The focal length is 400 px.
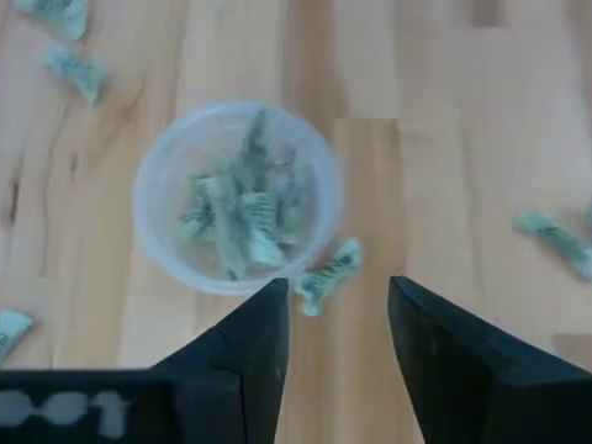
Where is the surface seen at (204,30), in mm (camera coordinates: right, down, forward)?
(-68, -143, 301)

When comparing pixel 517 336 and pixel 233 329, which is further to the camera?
pixel 517 336

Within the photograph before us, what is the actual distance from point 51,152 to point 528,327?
33.0 centimetres

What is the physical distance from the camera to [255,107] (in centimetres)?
22.1

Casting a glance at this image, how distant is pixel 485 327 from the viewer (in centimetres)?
7.4

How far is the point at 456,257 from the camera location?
0.252 metres

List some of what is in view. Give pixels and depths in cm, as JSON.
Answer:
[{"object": "cup", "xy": [237, 197], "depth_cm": 24.0}]

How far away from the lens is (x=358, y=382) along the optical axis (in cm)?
23.2

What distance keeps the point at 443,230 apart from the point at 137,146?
212 mm

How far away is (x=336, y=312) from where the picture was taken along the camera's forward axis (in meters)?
0.243

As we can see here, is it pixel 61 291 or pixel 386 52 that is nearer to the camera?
pixel 61 291

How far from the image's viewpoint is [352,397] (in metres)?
0.230

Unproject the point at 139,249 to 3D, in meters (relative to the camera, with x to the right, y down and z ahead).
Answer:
(-0.098, 0.018, 0.255)

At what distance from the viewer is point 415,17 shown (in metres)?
0.304

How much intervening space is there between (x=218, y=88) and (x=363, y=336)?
0.196 meters

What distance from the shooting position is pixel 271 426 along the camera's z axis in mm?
78

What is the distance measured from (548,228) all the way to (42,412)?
284mm

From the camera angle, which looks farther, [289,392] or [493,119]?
[493,119]
